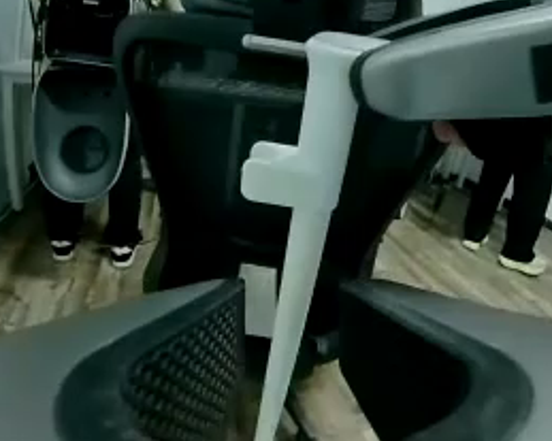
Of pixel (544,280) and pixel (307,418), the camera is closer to pixel (307,418).
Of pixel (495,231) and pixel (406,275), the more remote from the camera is pixel (495,231).
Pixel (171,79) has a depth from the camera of 0.39 m.
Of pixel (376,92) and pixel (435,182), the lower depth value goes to pixel (376,92).
